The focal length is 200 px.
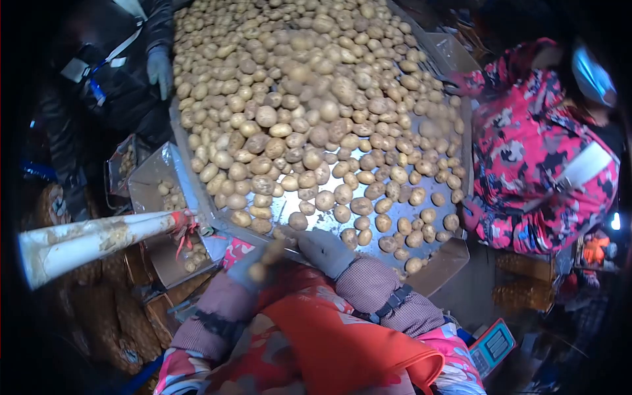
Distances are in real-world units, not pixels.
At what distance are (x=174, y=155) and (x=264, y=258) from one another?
0.442 m

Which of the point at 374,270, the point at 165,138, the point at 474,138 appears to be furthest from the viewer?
the point at 165,138

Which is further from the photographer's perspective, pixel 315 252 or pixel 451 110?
pixel 451 110

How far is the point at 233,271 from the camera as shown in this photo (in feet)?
1.255

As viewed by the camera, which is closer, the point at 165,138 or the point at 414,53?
the point at 414,53

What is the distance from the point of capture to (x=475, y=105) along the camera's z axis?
0.587m

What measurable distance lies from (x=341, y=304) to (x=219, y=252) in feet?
1.216

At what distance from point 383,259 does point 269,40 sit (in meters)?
0.741

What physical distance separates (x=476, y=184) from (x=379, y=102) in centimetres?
42.7

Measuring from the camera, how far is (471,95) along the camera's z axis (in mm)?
561

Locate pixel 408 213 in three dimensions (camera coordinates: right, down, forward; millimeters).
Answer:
(243, 48, 587)

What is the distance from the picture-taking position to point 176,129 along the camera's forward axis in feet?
1.473

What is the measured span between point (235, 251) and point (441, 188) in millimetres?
669

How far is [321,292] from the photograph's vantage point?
0.377m

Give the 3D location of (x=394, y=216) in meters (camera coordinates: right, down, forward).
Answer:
(0.193, 0.055, 0.578)

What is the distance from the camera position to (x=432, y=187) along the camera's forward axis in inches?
23.65

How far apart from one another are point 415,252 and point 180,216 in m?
0.626

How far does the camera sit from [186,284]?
0.816 m

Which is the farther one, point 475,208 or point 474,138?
point 474,138

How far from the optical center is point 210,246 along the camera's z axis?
1.572 feet

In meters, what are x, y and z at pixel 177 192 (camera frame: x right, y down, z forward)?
(-0.593, -0.020, 0.628)

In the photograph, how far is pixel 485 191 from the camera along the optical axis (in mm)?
515

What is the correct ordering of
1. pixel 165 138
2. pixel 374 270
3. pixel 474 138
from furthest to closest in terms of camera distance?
pixel 165 138
pixel 474 138
pixel 374 270
